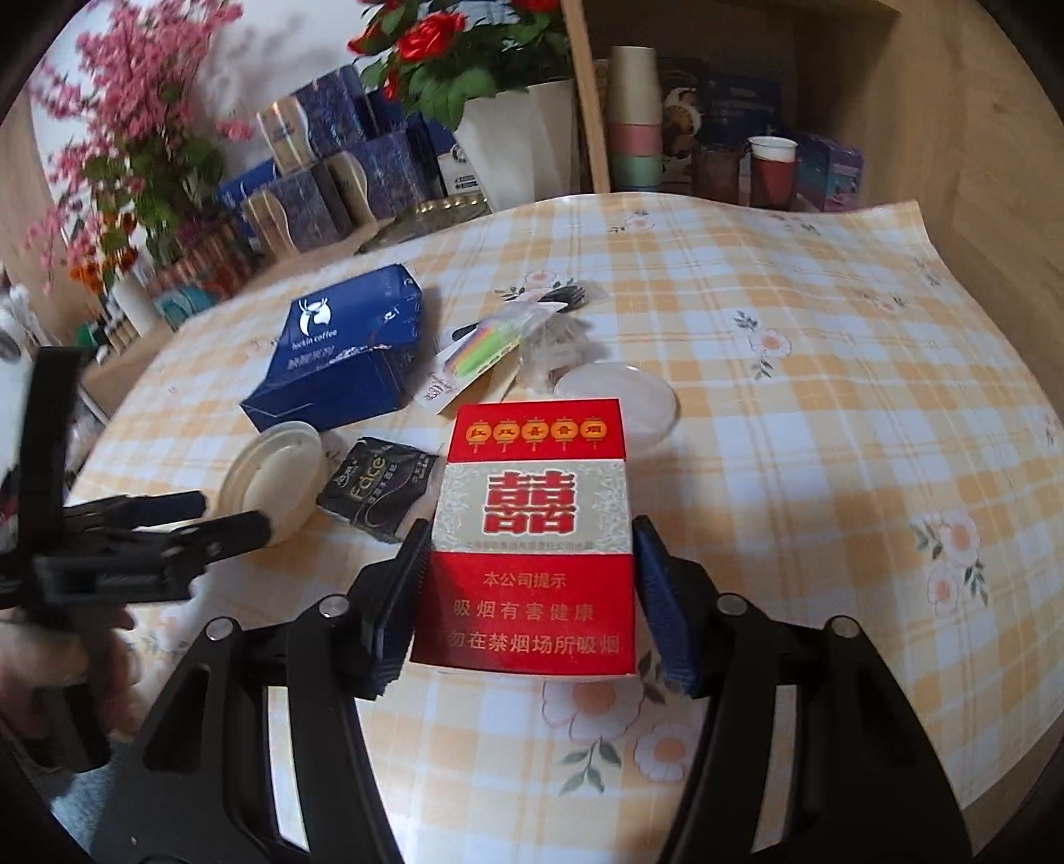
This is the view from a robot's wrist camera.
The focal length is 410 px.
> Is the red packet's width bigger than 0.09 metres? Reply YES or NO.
NO.
